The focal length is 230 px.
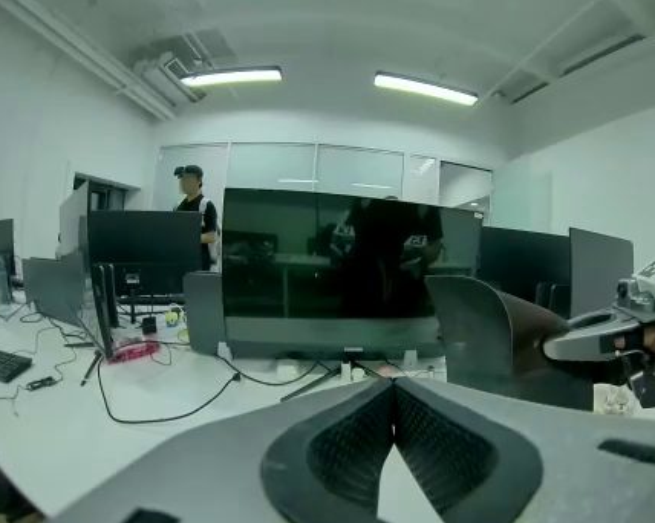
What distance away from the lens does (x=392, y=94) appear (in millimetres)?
2783

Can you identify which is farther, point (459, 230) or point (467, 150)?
point (467, 150)

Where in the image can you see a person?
[192, 208]

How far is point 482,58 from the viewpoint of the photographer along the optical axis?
1925mm

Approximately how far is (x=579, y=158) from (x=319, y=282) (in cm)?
316.8

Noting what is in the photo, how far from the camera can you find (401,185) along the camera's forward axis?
293.2 cm

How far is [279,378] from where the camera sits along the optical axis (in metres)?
0.578

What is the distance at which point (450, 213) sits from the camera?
0.492m

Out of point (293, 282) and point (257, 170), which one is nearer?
point (293, 282)

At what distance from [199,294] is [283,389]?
362mm

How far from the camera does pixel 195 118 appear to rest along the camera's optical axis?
3048mm

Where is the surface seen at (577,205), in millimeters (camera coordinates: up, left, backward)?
(654, -2668, -1557)

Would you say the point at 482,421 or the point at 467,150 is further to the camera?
the point at 467,150

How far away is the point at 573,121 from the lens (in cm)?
151.6

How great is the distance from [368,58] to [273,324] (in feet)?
12.030

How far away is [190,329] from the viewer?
68.4cm

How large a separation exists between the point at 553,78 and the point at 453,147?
175.9 cm

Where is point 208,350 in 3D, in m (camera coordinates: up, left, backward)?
(-0.271, 0.377, -0.689)
